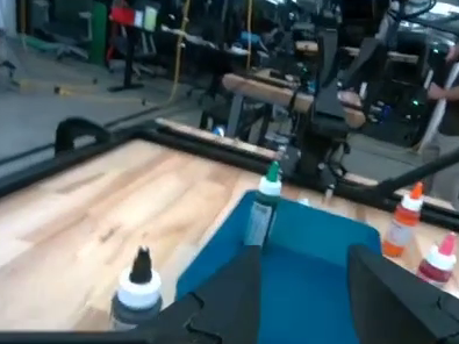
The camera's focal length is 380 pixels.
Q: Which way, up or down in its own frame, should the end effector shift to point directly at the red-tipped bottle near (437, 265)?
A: down
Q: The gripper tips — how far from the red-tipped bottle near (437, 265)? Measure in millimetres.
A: 354
